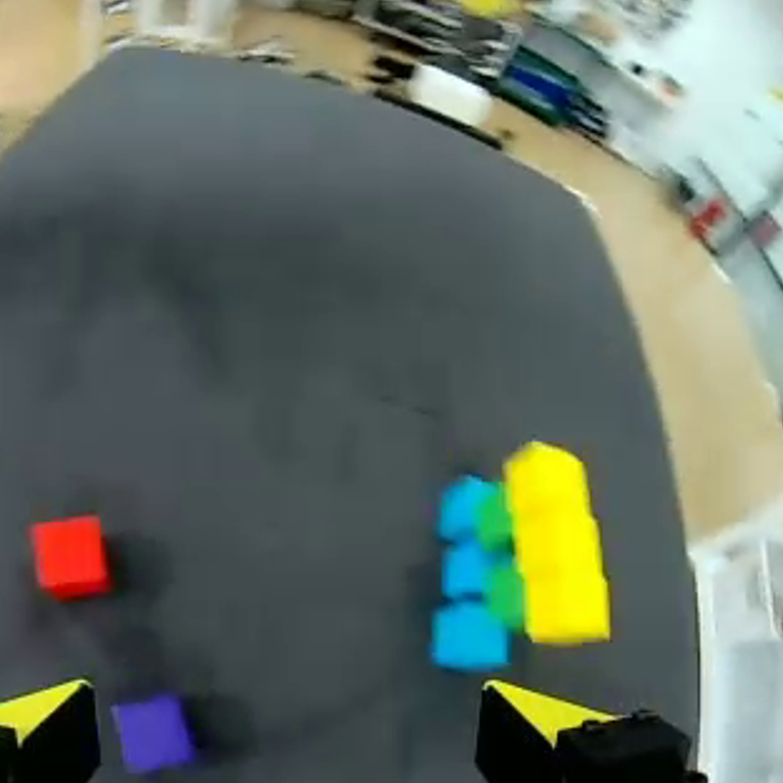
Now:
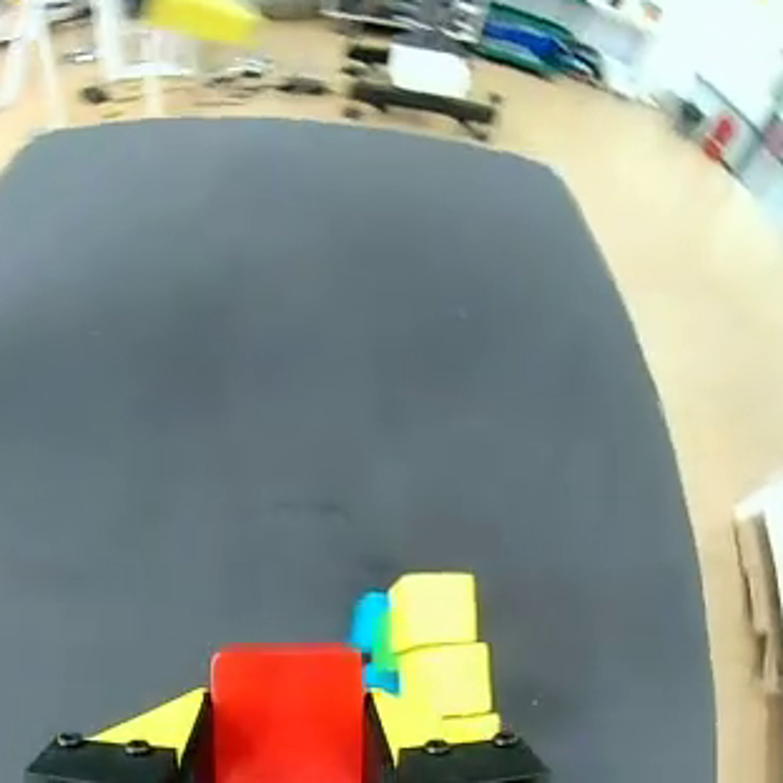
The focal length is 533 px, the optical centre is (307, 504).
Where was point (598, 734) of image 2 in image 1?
[614, 648]
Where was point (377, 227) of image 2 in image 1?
[450, 204]
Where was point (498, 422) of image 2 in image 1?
[542, 379]
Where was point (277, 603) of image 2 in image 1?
[372, 477]
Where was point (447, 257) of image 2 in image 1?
[504, 244]
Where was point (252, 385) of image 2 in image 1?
[352, 294]
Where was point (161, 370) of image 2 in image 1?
[270, 261]
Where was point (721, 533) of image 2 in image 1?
hidden
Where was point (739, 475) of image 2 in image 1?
hidden
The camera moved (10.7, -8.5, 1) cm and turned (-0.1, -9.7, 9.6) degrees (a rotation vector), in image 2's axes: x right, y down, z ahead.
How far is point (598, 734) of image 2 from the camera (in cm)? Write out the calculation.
Match in image 1: (614, 648)
Lens distortion: too large to triangulate
Depth ≈ 28.0 cm
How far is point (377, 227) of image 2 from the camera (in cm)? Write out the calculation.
Match in image 1: (450, 204)
Lens distortion: too large to triangulate
Depth ≈ 43.4 cm
